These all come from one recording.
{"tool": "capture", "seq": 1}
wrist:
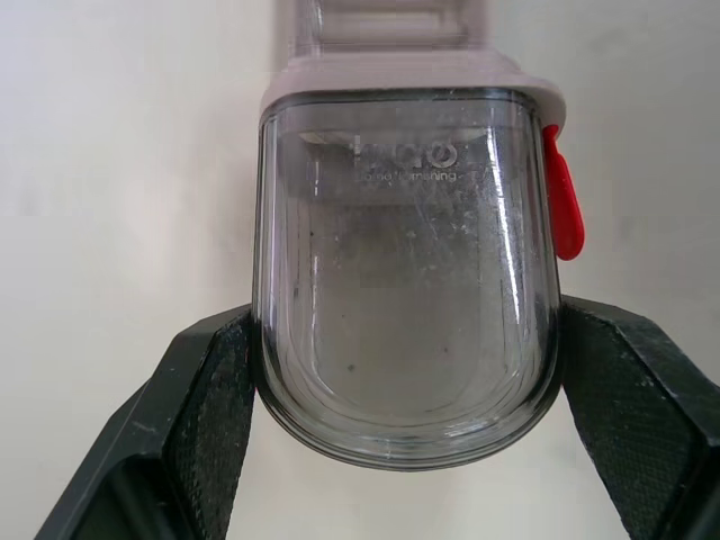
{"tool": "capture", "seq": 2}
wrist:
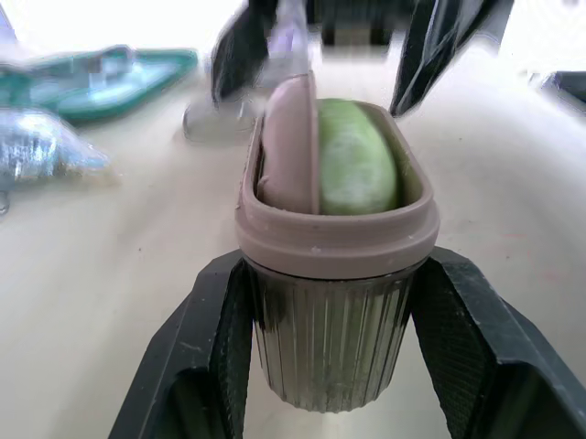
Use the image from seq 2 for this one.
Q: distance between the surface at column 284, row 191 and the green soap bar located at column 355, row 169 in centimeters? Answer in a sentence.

As the crow flies, the surface at column 284, row 191 to the green soap bar located at column 355, row 169 is 1.5 cm.

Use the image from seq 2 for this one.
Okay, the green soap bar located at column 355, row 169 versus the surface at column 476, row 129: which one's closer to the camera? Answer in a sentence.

Depth-wise, of the green soap bar located at column 355, row 169 and the surface at column 476, row 129, the nearer is the green soap bar located at column 355, row 169.

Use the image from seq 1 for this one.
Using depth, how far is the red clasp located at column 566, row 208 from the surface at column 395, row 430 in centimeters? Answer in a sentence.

The actual distance between the red clasp located at column 566, row 208 and the surface at column 395, row 430 is close to 6.1 cm.

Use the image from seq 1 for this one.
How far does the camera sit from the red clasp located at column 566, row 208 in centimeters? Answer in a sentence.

The picture puts the red clasp located at column 566, row 208 at a depth of 9.9 cm.

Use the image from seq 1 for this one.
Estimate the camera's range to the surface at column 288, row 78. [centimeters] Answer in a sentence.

The camera is separated from the surface at column 288, row 78 by 9.5 cm.

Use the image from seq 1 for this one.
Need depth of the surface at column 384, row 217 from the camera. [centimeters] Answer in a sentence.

The z-distance from the camera to the surface at column 384, row 217 is 9.1 cm.

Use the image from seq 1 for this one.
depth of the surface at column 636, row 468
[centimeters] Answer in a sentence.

Measured from the camera, the surface at column 636, row 468 is 6.9 cm away.

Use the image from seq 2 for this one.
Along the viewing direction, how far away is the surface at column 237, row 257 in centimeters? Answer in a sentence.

The range from the camera to the surface at column 237, row 257 is 8.3 cm.

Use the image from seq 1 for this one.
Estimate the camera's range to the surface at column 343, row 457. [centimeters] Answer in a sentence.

The distance between the camera and the surface at column 343, row 457 comes out to 8.8 cm.

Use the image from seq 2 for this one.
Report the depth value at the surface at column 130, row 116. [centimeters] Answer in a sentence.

Measured from the camera, the surface at column 130, row 116 is 37.4 cm away.

